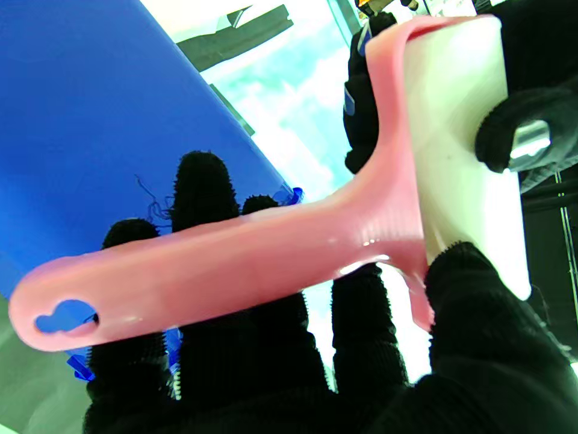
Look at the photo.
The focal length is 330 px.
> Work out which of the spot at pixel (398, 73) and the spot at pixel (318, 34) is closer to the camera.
The spot at pixel (398, 73).
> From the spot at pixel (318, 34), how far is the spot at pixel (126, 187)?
Looks like 87.6 centimetres.
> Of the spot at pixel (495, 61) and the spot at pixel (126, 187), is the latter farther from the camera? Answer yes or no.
Yes
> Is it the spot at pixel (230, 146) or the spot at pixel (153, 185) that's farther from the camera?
the spot at pixel (230, 146)
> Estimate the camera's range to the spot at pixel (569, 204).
The depth is 260.0 centimetres.
